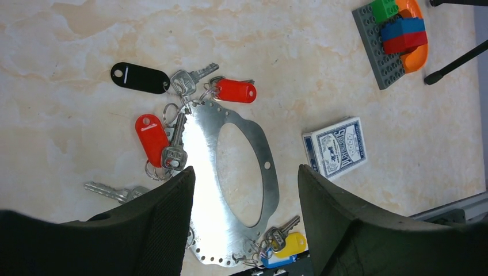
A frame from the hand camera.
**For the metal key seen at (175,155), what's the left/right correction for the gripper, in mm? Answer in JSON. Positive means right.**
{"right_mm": -67}

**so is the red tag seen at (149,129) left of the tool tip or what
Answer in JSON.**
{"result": true}

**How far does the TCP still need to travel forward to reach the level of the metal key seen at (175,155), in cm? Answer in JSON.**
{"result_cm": 5.3}

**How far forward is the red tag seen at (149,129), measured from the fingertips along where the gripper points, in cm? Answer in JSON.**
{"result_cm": 6.2}

